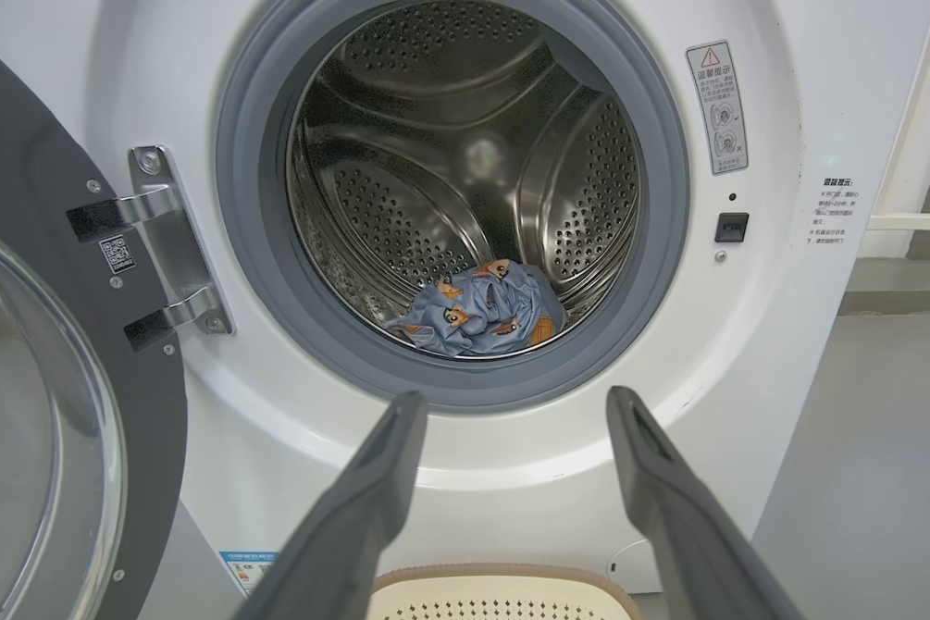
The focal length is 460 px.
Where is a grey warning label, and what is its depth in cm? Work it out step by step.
Position in the image: (709, 58)
Edge pixels: (706, 44), (734, 171)
Span in the image = sqrt((734 - 706)**2 + (171 - 44)**2) = 130 px
Physical span ~ 8.1 cm
Depth = focal length * physical span / span in the image = 460 * 8.1 / 130 = 28.7 cm
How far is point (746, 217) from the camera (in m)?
0.322
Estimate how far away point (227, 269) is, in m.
0.326
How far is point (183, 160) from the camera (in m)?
0.288
